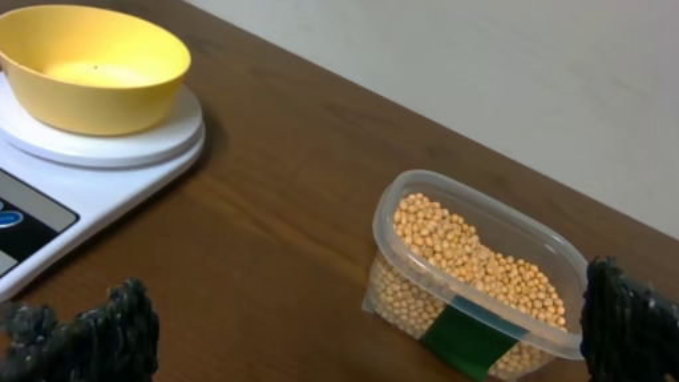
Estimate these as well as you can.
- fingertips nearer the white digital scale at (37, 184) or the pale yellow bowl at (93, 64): white digital scale
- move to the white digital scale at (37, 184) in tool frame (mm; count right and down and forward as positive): [-196, 49, 159]
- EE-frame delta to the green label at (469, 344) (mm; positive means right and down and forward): [69, 141, 124]
